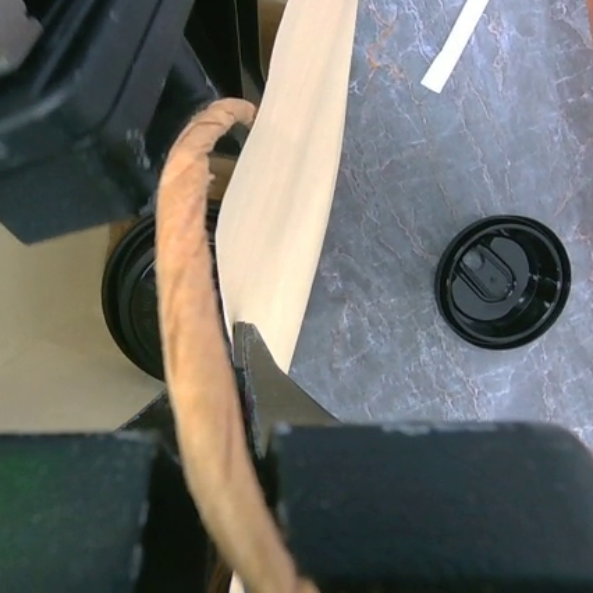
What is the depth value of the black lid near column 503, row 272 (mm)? 369 mm
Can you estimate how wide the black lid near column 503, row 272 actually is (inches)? 3.5 in
